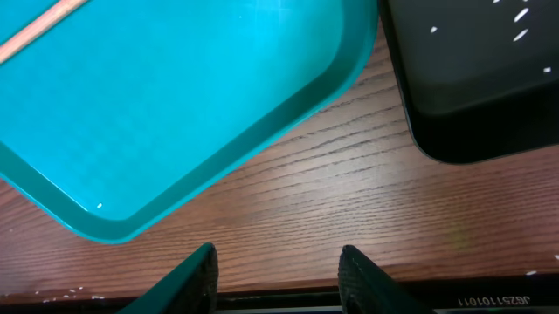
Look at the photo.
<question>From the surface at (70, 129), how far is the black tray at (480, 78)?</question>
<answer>28.1 cm.</answer>
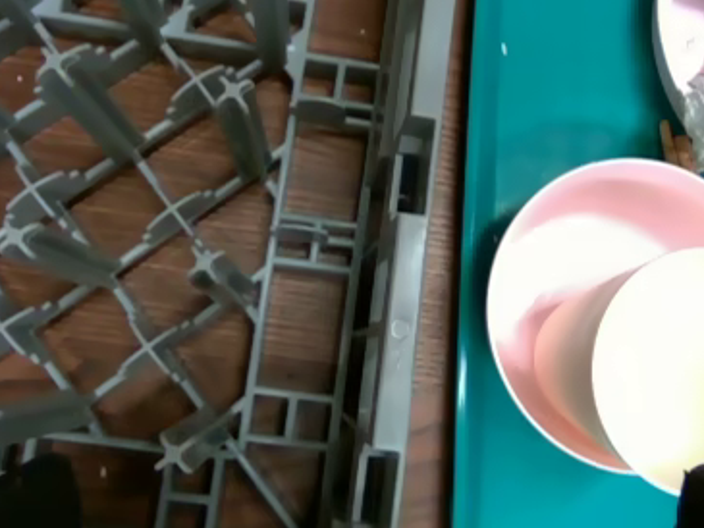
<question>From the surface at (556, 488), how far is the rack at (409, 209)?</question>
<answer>15.8 cm.</answer>
